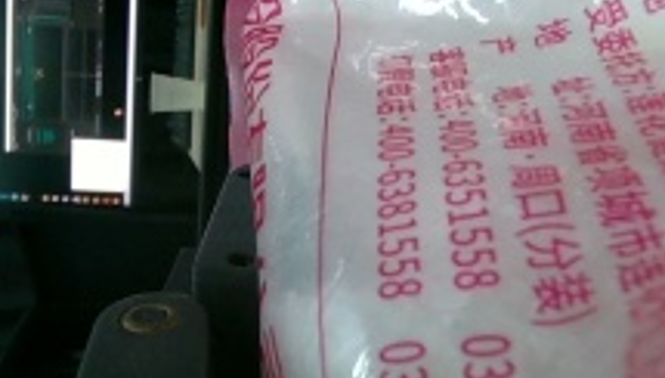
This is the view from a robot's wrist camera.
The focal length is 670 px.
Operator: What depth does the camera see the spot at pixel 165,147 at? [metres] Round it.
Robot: It's about 2.0 m away.
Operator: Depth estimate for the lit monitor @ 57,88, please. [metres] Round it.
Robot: Its depth is about 2.0 m.
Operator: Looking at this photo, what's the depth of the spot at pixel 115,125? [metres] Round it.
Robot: Close to 2.0 m.
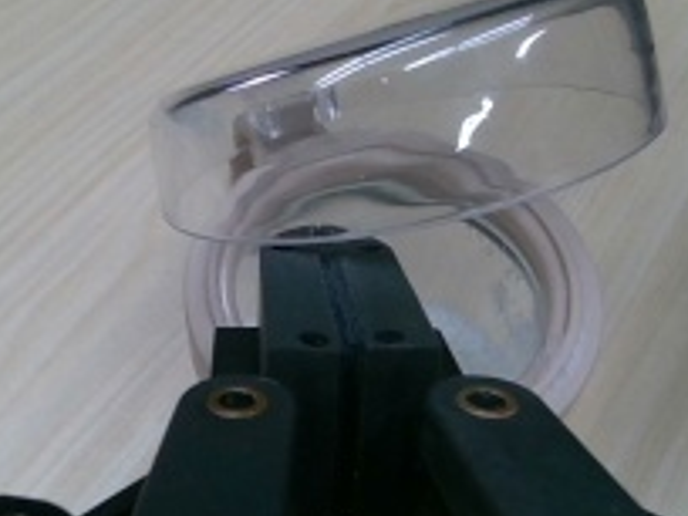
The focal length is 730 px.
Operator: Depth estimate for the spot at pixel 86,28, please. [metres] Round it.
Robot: Its depth is about 0.3 m.
